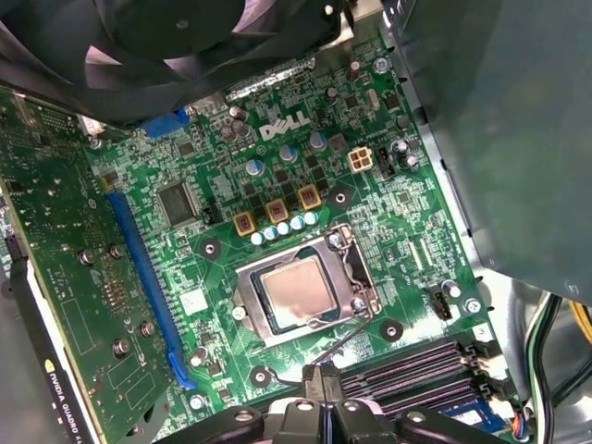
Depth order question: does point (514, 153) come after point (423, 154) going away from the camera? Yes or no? No.
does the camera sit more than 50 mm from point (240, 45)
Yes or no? Yes.
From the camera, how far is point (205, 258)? Approximately 200 mm.
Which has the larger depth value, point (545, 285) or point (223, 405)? Point (223, 405).
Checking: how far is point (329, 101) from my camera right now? Approximately 191 mm.
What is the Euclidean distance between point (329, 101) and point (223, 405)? Approximately 175 mm.
